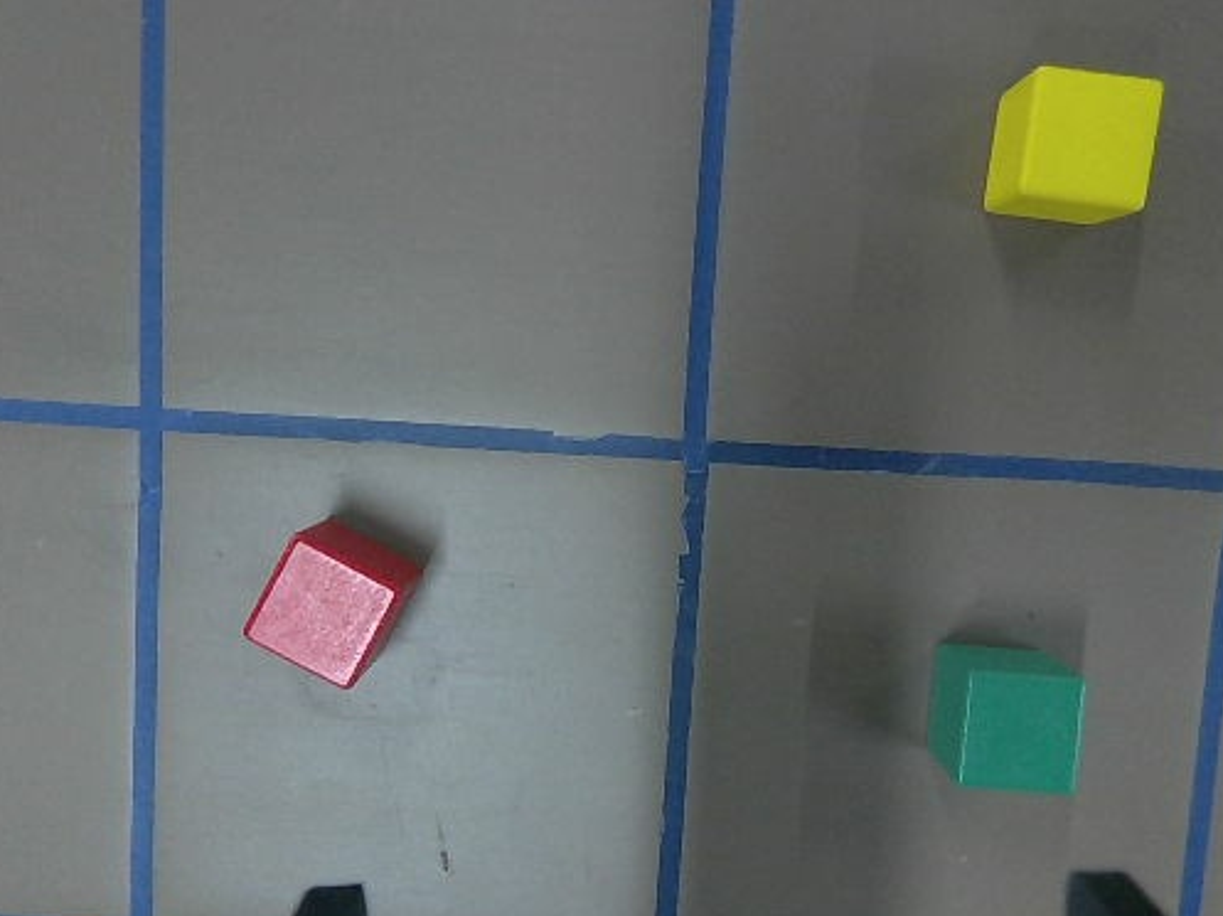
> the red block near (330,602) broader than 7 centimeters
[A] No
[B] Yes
A
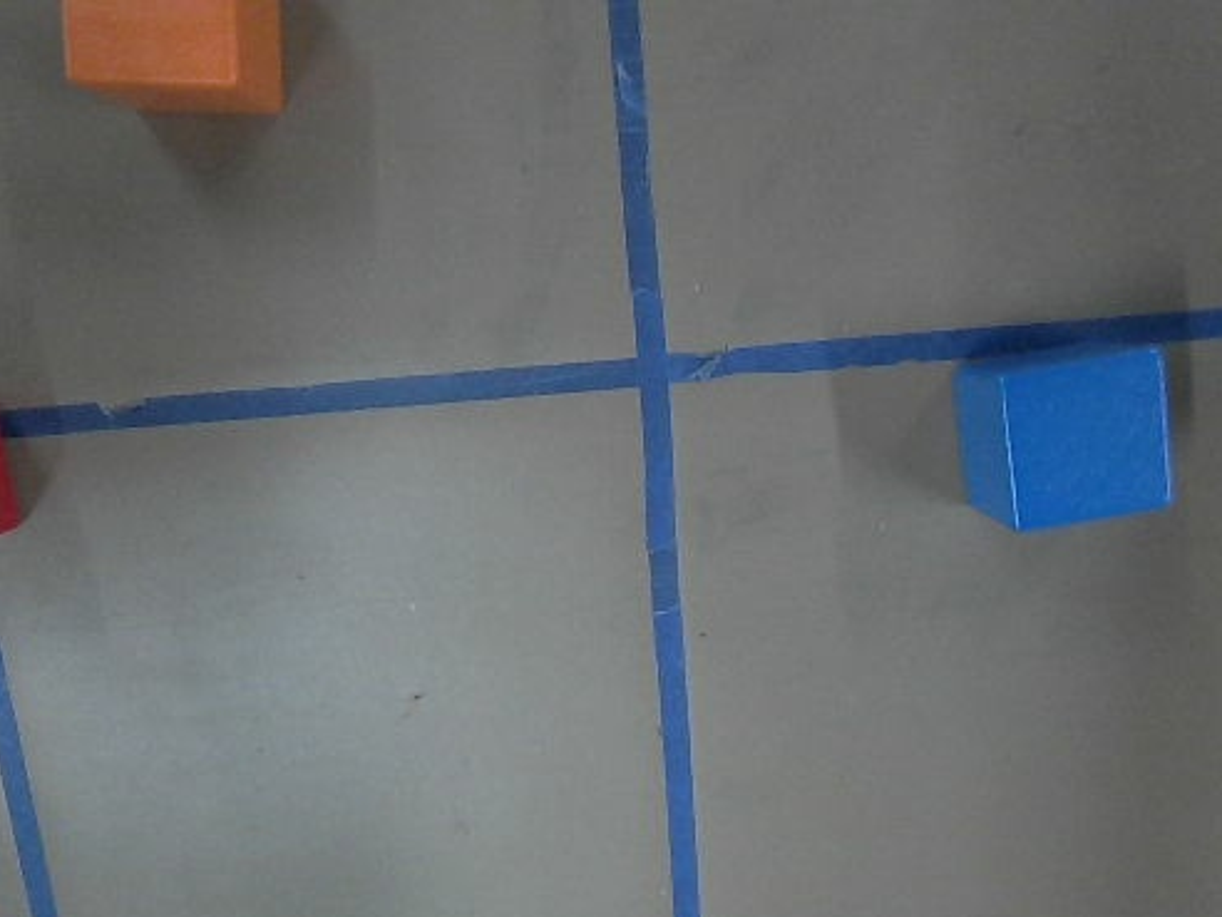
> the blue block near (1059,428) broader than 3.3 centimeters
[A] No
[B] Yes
B
